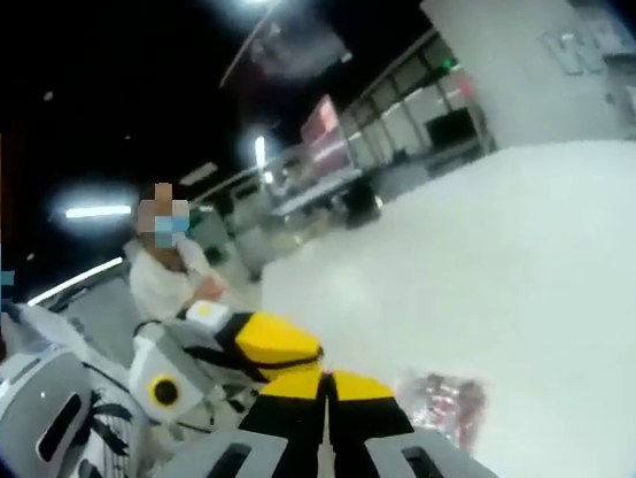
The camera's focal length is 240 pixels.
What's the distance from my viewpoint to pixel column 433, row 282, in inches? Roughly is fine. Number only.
11
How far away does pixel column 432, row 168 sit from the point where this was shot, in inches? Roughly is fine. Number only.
102
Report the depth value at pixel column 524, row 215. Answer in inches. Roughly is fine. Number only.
12
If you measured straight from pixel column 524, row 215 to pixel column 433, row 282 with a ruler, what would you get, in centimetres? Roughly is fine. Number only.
22
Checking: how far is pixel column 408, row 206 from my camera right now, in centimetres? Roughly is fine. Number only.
67
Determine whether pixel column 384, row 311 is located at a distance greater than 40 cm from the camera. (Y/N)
N
